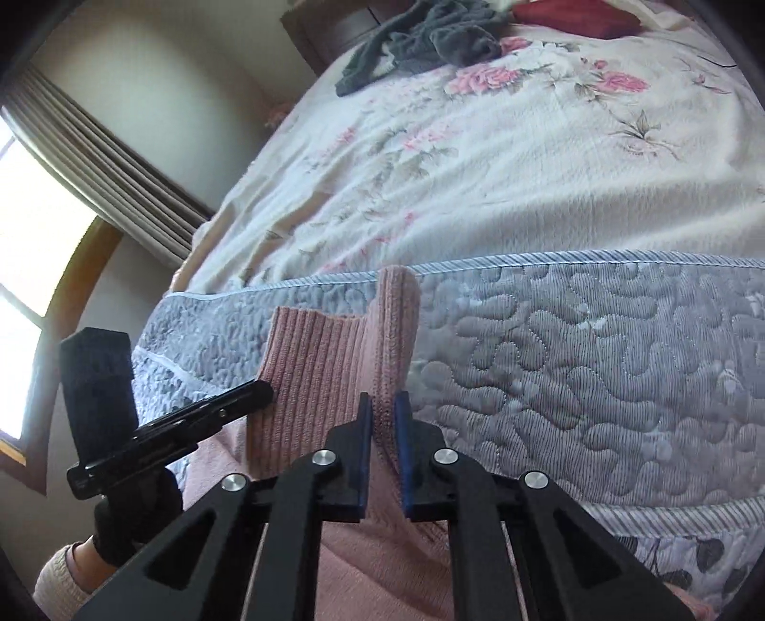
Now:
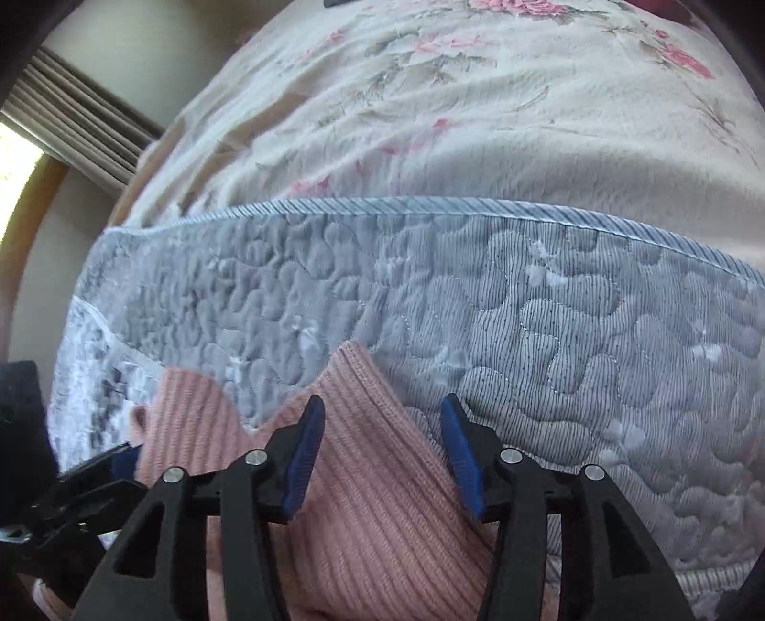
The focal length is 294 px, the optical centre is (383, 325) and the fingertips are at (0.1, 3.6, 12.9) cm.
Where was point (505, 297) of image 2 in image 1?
[446, 319]
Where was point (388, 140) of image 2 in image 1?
[379, 232]
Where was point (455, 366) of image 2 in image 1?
[417, 362]
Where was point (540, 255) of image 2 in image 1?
[465, 291]
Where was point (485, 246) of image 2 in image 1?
[434, 292]
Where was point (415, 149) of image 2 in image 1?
[394, 237]
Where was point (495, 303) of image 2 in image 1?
[441, 324]
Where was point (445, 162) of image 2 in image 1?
[410, 244]
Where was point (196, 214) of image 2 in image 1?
[257, 285]
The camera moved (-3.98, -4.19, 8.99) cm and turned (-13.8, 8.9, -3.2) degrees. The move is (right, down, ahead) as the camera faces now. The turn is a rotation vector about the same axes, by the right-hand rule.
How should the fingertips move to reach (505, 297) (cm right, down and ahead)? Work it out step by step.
Same point in image 1: (446, 319)
Lens distortion: small
Without the rotation = (446, 319) rotated by (13.8, -8.9, 3.2) degrees = (403, 250)
Shift in x = 403 - 505 = -102 px
Pixels from centre = 403 - 383 = 20 px
Depth = (focal length · move right - pixels from centre · move ahead) / shift = (294 · (-3.98) - 20 · 8.99) / (-102) = (-1170.12 - 179.8) / (-102) = -1349.92 / (-102) = 13.2 cm
Right of the camera ≈ 5.9 cm
Down from the camera ≈ -1.4 cm
From the fingertips = (right, down, depth) - fingertips = (5.9, -1.4, 13.2) - (0.1, 3.6, 12.9) = (5.8, -5.0, 0.3) cm
Between the fingers? no
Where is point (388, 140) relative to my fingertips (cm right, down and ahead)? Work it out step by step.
Same point in image 1: (379, 232)
Lens distortion: noticeable, but triangulation still works here
Without the rotation = (379, 232) rotated by (13.8, -8.9, 3.2) degrees = (338, 142)
Shift in x = 338 - 388 = -50 px
Pixels from centre = 338 - 383 = -45 px
Depth = (focal length · move right - pixels from centre · move ahead) / shift = (294 · (-3.98) - (-45) · 8.99) / (-50) = (-1170.12 - (-404.55)) / (-50) = -765.57 / (-50) = 15.3 cm
Right of the camera ≈ 0.3 cm
Down from the camera ≈ -11.3 cm
From the fingertips = (right, down, depth) - fingertips = (0.3, -11.3, 15.3) - (0.1, 3.6, 12.9) = (0.2, -14.9, 2.4) cm
Between the fingers? no
